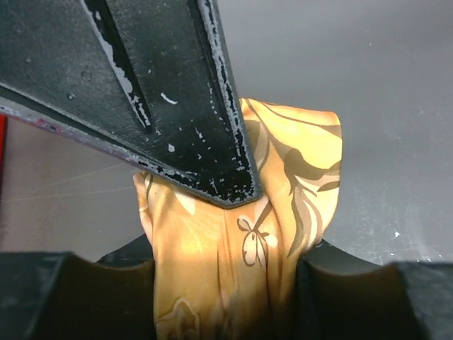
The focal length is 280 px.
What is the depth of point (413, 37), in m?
0.191
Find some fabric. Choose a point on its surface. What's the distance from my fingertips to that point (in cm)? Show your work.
Where the fingertips would meet: pixel (231, 206), depth ≈ 14.9 cm
Fabric: pixel (225, 276), depth ≈ 7.9 cm
Forward = object depth − fingertip depth = 7.9 − 14.9 = -7.0 cm
Right of the fingertips ≈ -0.2 cm
Down from the fingertips ≈ 1.1 cm
Total distance = √(forward² + right² + down²) = √((-7.0)² + (-0.2)² + 1.1²) = 7.1 cm
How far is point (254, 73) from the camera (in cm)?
21.1
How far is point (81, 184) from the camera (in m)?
0.223
